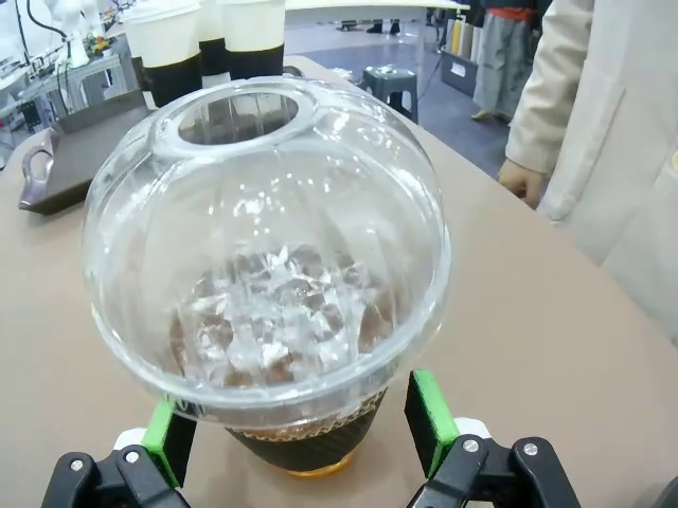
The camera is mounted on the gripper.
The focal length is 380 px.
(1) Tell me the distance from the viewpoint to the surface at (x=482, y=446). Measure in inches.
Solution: About 3.3 in.
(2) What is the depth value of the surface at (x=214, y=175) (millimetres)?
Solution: About 73 mm.
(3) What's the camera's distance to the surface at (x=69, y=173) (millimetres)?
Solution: About 401 mm.
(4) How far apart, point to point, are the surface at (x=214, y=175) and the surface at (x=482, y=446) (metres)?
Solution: About 0.088 m.
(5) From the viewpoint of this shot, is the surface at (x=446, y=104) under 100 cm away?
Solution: No.
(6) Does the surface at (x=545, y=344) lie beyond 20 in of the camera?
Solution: No.
